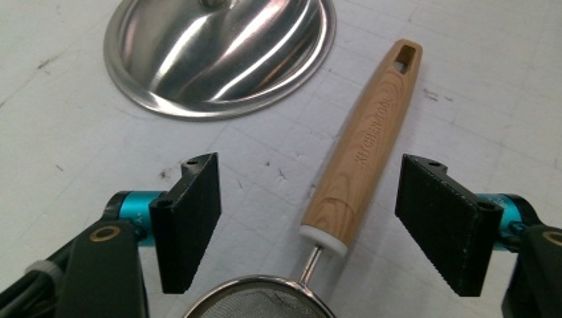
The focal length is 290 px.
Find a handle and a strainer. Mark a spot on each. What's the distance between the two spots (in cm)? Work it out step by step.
Handle: pixel (339, 200), depth: about 11.4 cm
Strainer: pixel (252, 296), depth: about 11.2 cm
Difference in the image plane: about 5.1 cm
Depth difference = 11.4 - 11.2 = 0.2 cm
Total distance = sqrt(difference in the image plane^2 + depth difference^2) = sqrt(5.1^2 + 0.2^2) = 5.1 cm
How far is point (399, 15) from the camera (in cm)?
18.3
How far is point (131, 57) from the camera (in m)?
0.173
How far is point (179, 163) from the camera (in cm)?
14.8
